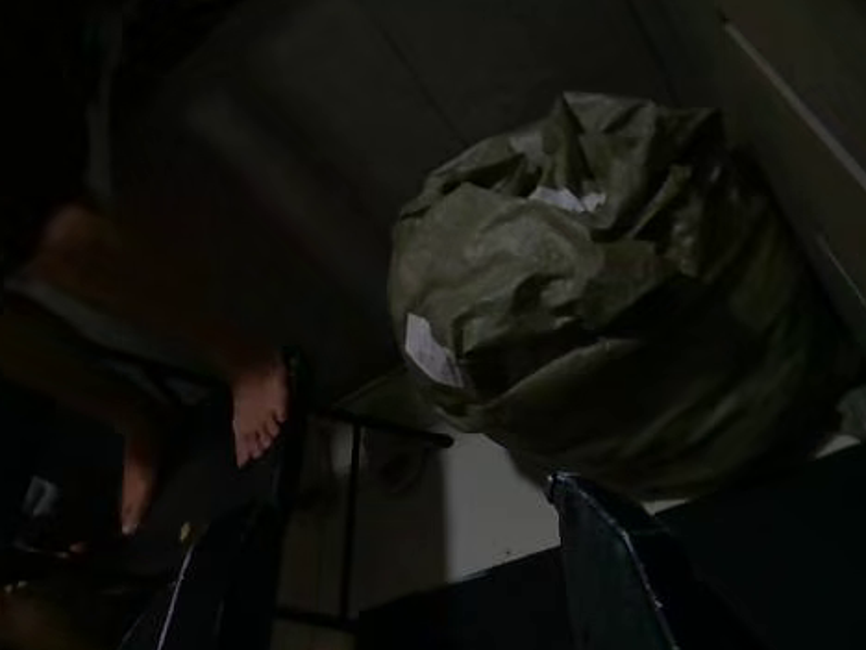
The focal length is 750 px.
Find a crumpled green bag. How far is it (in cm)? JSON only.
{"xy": [602, 293], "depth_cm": 81.3}
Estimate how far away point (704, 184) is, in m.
0.838
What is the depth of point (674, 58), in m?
1.072
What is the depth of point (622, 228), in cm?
83.0
